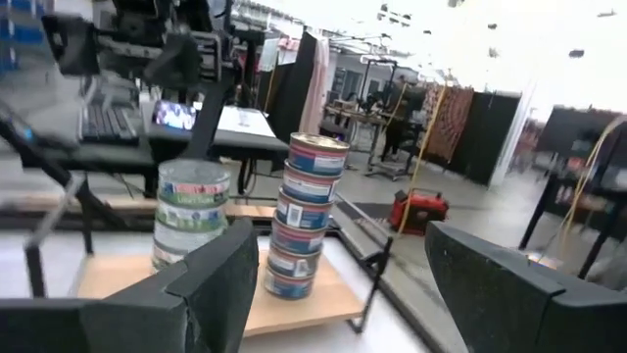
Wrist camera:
the green-labelled tin at pixel column 197, row 220 range from camera: 37.8 cm
fingertips to the blue-labelled tin at pixel column 301, row 215 along approach axis: 30.7 cm
the blue-labelled tin at pixel column 301, row 215 lateral offset: 3.6 cm to the left
